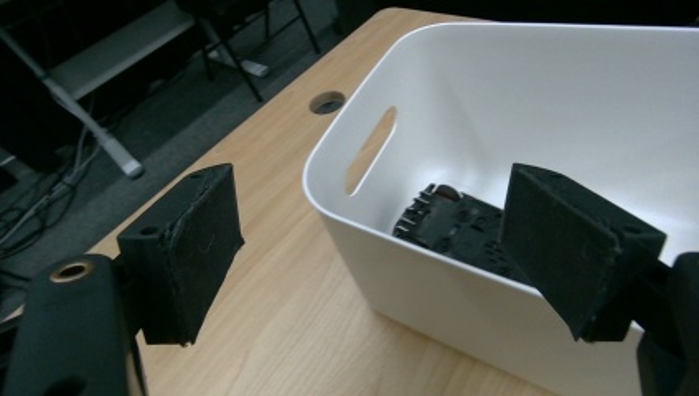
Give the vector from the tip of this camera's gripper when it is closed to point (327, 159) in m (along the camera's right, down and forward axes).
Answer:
(-0.018, -0.019, 0.108)

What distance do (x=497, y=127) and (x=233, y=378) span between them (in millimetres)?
291

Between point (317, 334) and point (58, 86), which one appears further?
point (58, 86)

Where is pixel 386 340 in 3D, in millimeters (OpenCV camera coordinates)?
(28, 109, 275)

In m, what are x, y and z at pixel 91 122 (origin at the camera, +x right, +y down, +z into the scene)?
(-1.168, -0.342, 1.604)

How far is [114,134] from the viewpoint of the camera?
179.0 cm

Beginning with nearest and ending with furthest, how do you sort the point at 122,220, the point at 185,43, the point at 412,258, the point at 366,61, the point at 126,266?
the point at 126,266, the point at 412,258, the point at 366,61, the point at 122,220, the point at 185,43

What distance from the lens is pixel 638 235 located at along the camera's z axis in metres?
0.065

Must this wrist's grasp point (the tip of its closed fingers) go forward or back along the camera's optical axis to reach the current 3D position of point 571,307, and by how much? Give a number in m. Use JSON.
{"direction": "back", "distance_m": 0.030}

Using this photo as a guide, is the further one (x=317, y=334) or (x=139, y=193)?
(x=139, y=193)

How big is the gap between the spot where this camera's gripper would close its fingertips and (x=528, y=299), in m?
0.085

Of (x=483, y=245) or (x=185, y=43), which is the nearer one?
(x=483, y=245)

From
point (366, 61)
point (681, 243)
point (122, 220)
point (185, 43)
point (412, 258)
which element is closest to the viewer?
point (412, 258)

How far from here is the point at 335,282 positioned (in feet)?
1.027

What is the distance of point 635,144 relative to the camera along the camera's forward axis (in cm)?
24.5

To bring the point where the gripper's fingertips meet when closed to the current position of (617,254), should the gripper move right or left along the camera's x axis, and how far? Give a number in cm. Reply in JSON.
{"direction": "right", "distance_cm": 4.5}

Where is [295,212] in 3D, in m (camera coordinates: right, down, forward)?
(-0.056, 0.014, 0.373)

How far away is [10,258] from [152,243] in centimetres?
187.7

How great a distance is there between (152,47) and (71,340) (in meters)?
1.991

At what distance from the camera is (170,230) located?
0.069 metres

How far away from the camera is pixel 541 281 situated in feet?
0.287

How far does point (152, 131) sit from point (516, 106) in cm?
185.1

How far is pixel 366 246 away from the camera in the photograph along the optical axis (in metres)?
0.177

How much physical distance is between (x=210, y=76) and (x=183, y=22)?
287 mm

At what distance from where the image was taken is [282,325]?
299 millimetres

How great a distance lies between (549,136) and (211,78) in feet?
6.506

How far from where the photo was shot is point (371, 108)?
0.808 ft
